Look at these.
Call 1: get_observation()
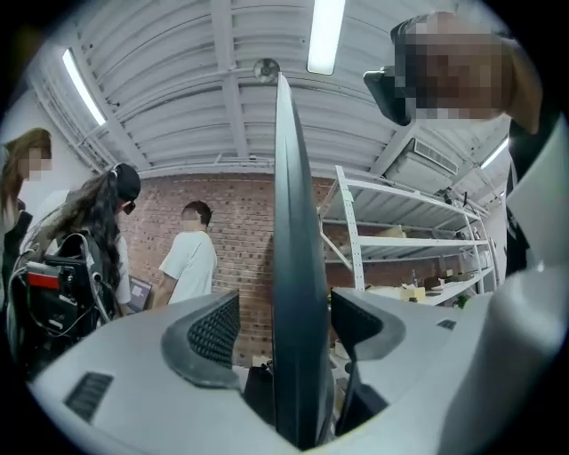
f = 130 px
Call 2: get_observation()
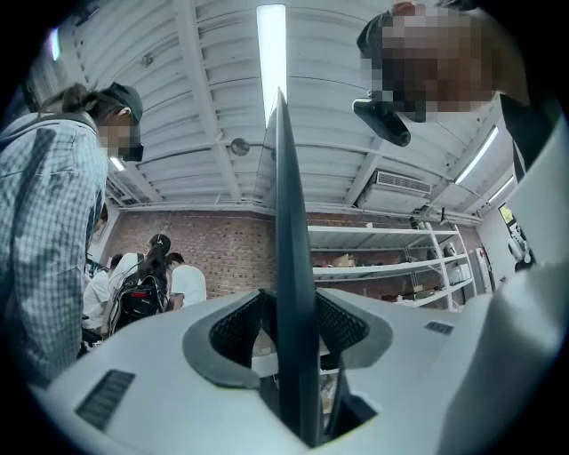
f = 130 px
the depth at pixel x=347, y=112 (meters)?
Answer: 1.16
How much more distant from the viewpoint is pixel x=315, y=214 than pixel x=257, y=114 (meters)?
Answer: 0.96
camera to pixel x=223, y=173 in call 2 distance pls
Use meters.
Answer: 1.85
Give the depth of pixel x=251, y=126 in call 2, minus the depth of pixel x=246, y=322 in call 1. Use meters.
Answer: 0.37
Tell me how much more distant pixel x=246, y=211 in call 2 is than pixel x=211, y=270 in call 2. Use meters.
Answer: 0.50
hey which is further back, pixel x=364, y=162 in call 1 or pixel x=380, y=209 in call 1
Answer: pixel x=364, y=162 in call 1
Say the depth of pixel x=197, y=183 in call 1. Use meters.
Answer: 1.64
